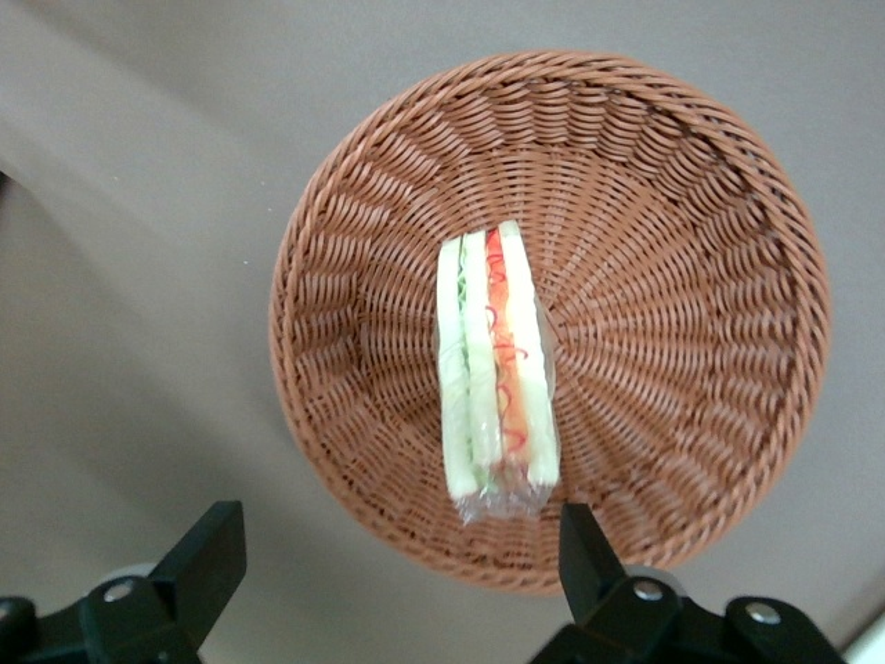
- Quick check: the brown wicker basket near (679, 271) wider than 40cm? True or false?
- false
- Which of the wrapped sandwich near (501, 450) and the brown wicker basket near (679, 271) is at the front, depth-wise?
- the wrapped sandwich
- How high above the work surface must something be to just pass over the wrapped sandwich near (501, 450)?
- 12.9cm
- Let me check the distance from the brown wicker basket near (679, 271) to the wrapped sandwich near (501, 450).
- 16.4cm
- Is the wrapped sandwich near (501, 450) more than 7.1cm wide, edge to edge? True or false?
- false
